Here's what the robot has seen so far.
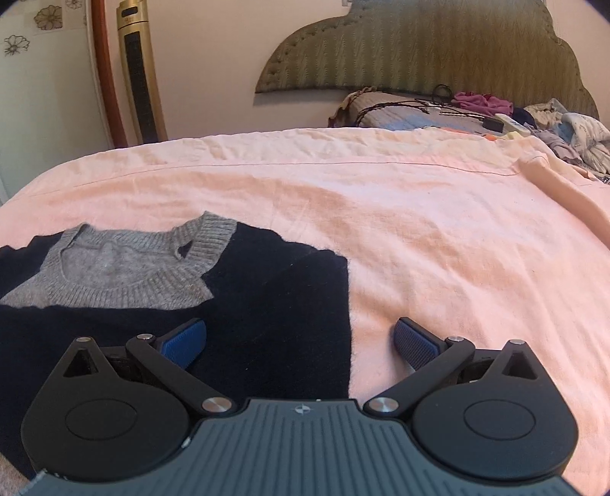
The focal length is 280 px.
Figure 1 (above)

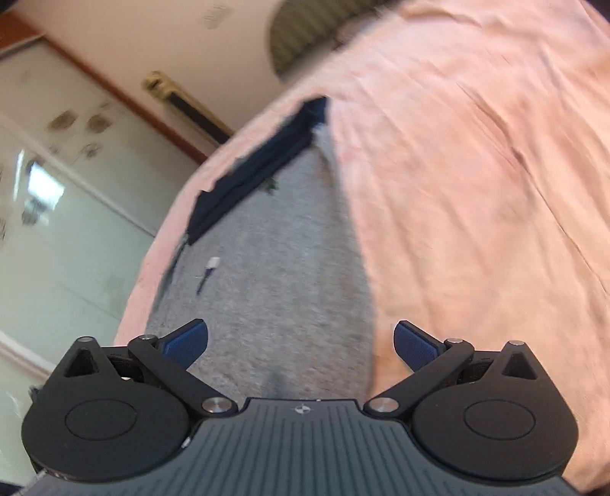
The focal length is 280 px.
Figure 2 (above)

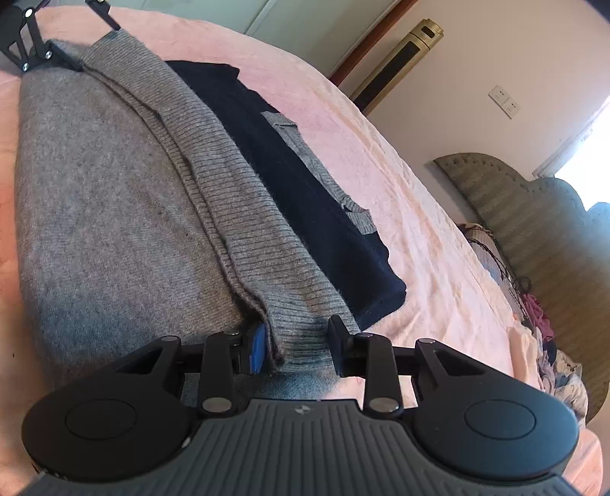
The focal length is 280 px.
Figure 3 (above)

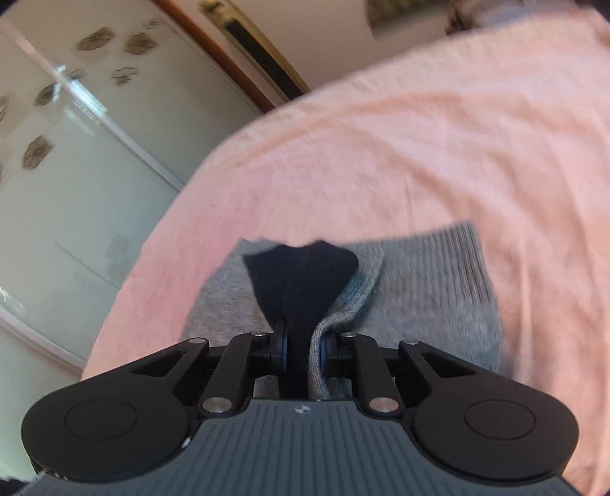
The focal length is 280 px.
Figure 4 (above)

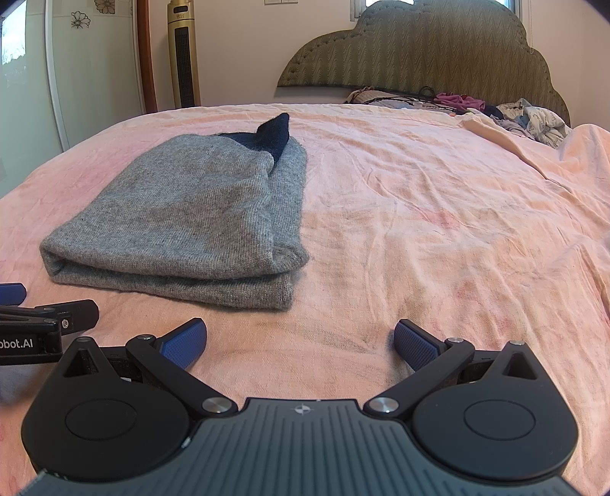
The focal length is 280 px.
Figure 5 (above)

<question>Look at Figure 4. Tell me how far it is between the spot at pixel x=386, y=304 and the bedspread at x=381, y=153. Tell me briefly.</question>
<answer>Around 0.19m, point to point.</answer>
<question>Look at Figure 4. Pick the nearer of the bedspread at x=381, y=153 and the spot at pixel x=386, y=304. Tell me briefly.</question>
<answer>Looks like the spot at pixel x=386, y=304.</answer>
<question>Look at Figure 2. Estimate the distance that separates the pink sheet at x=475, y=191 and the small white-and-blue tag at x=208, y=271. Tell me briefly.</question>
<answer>Approximately 0.34m.</answer>
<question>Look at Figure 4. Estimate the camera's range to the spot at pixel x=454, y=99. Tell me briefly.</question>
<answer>Somewhere near 0.24m.</answer>
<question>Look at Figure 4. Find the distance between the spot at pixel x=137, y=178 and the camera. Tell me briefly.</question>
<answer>Looks like 0.87m.</answer>
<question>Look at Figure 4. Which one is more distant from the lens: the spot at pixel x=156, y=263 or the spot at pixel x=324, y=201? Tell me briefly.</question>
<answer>The spot at pixel x=156, y=263 is further away.</answer>
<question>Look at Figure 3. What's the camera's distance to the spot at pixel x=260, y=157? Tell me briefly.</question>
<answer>It's 0.26m away.</answer>
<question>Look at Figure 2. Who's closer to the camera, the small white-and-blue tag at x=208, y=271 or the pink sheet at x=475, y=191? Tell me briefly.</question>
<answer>That would be the pink sheet.</answer>
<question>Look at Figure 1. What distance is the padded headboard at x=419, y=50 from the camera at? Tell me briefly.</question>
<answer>I'd estimate 0.85m.</answer>
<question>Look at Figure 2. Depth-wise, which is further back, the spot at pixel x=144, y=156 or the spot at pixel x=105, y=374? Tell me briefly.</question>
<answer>The spot at pixel x=144, y=156 is the more distant one.</answer>
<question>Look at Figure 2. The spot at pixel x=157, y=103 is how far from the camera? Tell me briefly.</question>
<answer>Looks like 1.39m.</answer>
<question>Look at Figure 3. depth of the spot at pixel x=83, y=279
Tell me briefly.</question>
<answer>It's about 0.11m away.</answer>
